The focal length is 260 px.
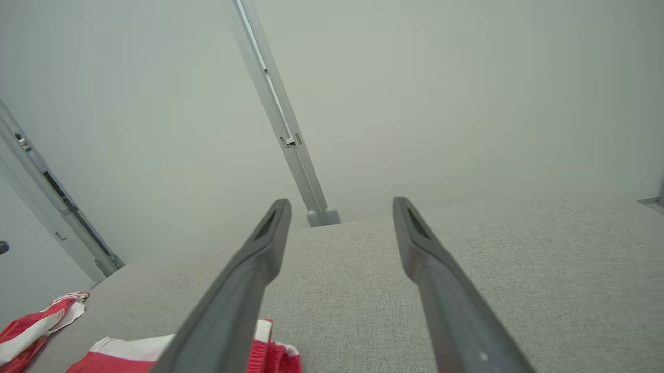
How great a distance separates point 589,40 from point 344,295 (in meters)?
0.757

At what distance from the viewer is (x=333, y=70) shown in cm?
66.1

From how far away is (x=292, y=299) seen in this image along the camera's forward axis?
0.339 meters

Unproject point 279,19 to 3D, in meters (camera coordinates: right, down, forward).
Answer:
(-0.130, -0.417, 0.633)

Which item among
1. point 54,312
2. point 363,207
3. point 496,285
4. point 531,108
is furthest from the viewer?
point 363,207

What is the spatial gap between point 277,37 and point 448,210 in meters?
0.586

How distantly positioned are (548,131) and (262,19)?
78.0 centimetres

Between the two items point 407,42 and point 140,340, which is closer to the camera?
point 140,340

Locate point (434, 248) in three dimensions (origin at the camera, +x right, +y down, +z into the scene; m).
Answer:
(0.034, 0.021, 0.083)

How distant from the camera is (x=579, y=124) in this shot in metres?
0.611

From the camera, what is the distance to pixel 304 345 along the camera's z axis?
0.896 ft

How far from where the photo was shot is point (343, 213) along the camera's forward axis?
84.9 centimetres

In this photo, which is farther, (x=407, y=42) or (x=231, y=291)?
(x=407, y=42)

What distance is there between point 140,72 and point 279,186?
0.547 metres

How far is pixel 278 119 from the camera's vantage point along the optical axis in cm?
74.9

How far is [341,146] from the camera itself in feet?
2.454

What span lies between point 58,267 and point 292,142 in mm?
893

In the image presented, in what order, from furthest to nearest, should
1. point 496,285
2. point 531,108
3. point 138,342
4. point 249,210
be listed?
point 249,210
point 531,108
point 138,342
point 496,285

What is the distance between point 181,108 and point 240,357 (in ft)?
2.929

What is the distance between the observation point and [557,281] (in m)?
0.255

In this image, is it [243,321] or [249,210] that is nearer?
[243,321]

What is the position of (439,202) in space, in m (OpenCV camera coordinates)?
(0.324, 0.051, 0.761)

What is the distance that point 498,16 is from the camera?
21.65 inches
